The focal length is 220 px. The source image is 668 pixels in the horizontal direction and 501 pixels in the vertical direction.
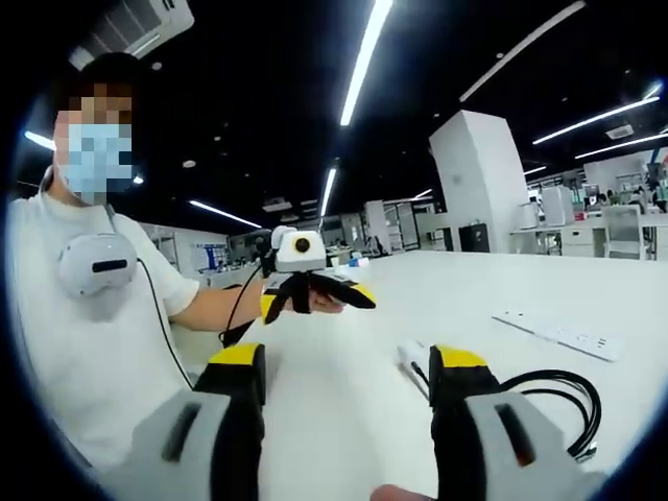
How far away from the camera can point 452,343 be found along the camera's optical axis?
0.33 m

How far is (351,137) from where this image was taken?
320.0cm

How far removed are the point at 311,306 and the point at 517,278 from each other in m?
0.62

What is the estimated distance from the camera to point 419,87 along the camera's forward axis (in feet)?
6.97

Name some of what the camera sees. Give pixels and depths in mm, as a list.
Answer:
- small white block [409,353]: 285 mm

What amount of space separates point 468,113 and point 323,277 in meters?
3.37

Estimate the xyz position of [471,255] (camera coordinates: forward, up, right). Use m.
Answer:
(1.138, -0.011, 0.727)

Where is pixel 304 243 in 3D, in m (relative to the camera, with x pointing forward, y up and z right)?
(0.336, 0.015, -0.065)

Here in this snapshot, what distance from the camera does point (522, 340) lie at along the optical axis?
254 mm

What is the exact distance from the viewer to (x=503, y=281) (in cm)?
56.2

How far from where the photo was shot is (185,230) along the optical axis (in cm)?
414.4

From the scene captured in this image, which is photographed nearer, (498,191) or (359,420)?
(359,420)

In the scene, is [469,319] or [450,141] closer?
[469,319]

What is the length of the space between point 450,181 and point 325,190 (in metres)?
2.88

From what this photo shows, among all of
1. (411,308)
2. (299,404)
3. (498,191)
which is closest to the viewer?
(299,404)

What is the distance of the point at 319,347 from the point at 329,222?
4.97 metres

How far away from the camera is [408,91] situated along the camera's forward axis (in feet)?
7.27

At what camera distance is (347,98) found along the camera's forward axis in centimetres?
204.6
